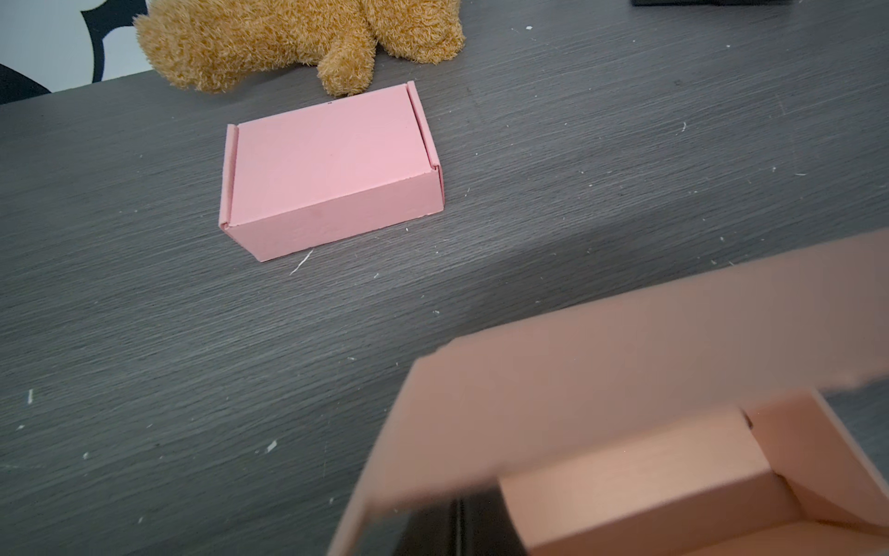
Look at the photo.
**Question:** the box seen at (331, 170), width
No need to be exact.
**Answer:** 11 centimeters

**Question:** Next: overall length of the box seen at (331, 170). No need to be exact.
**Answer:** 15 centimeters

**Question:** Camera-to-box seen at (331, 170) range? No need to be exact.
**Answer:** 22 centimeters

